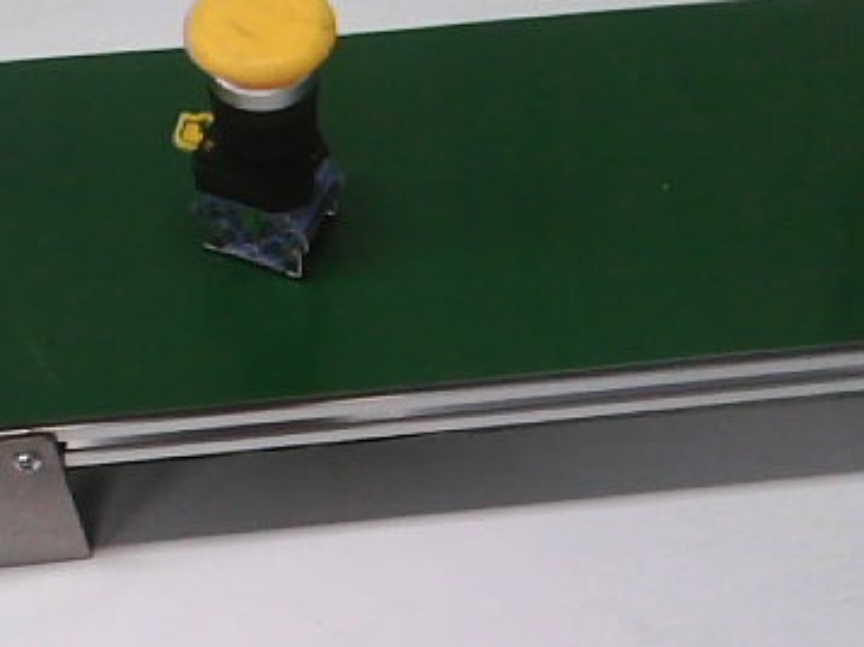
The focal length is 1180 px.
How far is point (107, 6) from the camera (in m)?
0.520
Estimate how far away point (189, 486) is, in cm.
39.5
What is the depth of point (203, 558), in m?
0.380
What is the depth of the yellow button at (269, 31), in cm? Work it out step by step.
Actual span ~ 3.8 cm
Opposite edges: (187, 31), (334, 31)
Span in the image = 334 - 187 = 147 px
Distance = focal length * actual span / span in the image = 1180 * 3.8 / 147 = 30.5 cm
